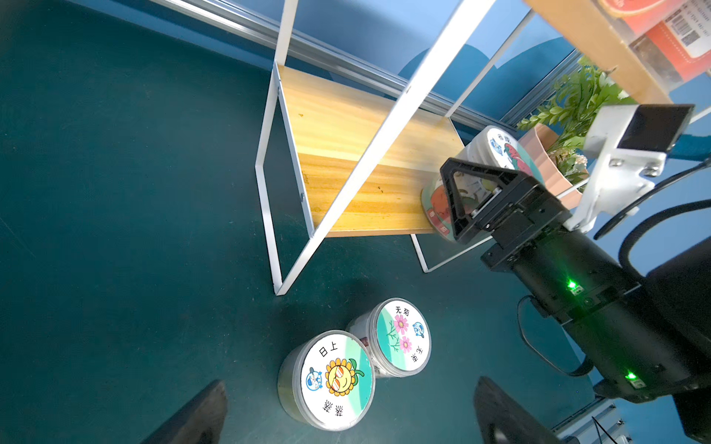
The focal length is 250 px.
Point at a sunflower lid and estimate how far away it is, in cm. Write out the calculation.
Pixel: (337, 372)
Edge pixels: (301, 389), (372, 373)
Apparent size = sqrt((372 - 301)**2 + (389 - 373)**2) = 73 px
True size ~ 7.2 cm
Distance = focal length * true size / apparent size = 250 * 7.2 / 73 = 24.7 cm
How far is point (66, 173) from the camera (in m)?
0.271
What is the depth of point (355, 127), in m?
0.280
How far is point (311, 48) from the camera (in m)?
0.445
